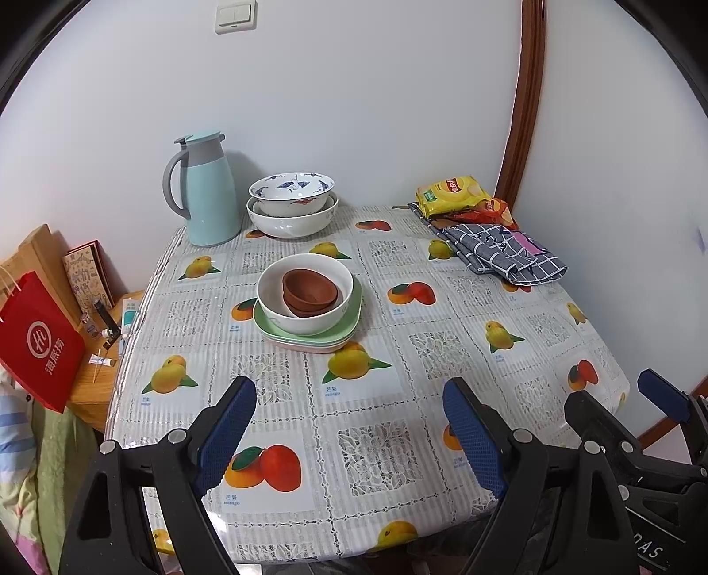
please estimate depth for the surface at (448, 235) Depth: 0.559 m.
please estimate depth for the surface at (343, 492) Depth: 0.227 m.
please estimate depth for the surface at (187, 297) Depth: 0.404 m.
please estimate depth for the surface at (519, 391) Depth: 0.314 m.
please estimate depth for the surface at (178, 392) Depth: 0.283 m.
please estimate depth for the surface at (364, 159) Depth: 0.617 m.
